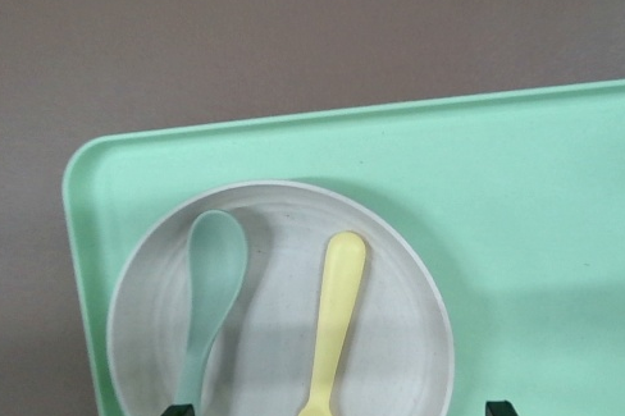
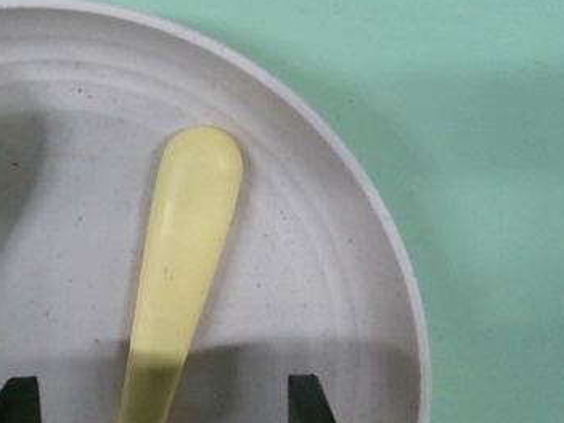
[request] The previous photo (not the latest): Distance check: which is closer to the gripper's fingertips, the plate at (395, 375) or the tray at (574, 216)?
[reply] the plate
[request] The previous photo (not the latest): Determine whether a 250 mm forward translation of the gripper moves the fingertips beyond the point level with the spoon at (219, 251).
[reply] yep
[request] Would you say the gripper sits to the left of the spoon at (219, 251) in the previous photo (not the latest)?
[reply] nope
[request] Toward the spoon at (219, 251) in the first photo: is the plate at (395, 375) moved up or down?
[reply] up
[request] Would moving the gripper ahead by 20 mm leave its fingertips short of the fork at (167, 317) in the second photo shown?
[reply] nope
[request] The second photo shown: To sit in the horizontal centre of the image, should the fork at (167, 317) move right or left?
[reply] right
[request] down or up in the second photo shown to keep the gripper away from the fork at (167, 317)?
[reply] down
